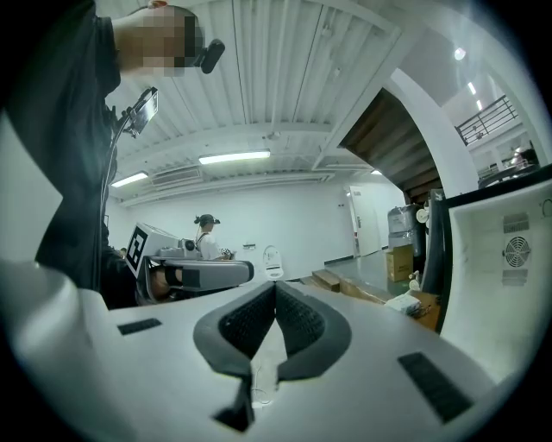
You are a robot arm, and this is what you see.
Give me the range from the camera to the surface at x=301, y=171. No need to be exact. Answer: About 3.1 m.
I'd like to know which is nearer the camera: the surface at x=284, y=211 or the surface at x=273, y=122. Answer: The surface at x=273, y=122 is nearer.
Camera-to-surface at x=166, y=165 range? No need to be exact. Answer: About 2.2 m from the camera.
